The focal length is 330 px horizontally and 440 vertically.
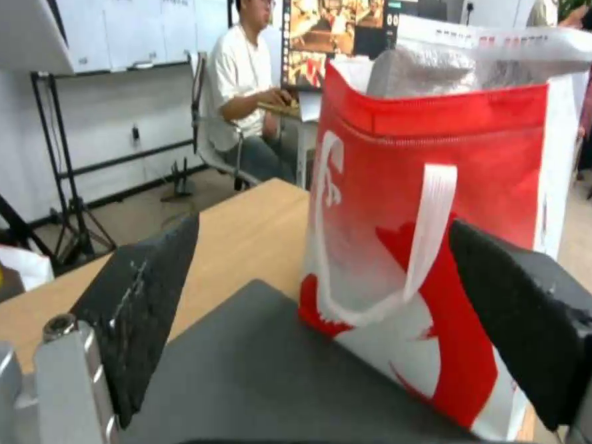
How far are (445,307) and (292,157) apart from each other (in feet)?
5.198

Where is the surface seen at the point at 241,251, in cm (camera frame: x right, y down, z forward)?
(-10.8, 4.4, 64.5)

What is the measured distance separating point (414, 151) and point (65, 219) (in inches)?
91.32

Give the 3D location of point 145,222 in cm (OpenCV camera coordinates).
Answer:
(-117.1, 0.2, 251.1)

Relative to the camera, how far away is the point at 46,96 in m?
2.150

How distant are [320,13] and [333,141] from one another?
127.8cm

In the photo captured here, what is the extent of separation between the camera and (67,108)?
7.478 ft

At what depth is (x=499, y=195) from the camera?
251 millimetres

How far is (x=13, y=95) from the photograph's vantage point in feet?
6.780

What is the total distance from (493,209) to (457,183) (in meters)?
0.036

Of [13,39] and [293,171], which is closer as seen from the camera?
[13,39]

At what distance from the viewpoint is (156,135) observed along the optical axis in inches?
111.64

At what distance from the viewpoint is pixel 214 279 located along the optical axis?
571mm

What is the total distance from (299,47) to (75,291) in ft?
3.832

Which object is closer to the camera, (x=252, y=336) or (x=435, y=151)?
(x=435, y=151)

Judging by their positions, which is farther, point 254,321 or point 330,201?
point 254,321

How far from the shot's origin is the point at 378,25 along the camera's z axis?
1.459 meters

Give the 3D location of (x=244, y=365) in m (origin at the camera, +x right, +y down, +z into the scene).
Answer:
(-0.069, 0.145, 0.433)

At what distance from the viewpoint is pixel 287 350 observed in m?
0.456

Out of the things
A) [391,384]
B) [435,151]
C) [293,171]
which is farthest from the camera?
[293,171]

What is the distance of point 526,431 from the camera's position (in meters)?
0.368

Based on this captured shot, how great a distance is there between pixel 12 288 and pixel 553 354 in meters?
0.964

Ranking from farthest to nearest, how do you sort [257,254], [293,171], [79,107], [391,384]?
[79,107] > [293,171] > [257,254] > [391,384]
